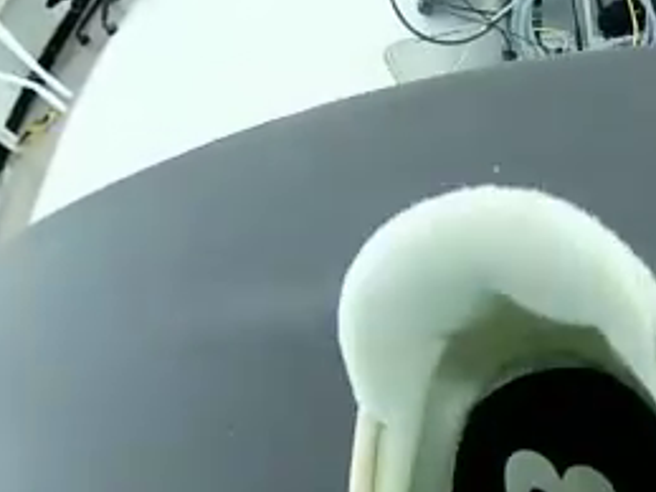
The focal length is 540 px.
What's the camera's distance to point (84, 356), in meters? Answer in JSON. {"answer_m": 0.296}
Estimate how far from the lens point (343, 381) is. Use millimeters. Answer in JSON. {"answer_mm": 198}
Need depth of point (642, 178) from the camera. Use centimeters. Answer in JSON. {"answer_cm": 17.1}
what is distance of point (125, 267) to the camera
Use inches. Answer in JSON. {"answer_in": 11.9}
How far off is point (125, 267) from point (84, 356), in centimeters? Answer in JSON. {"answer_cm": 5.7}
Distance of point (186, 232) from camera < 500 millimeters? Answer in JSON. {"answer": true}
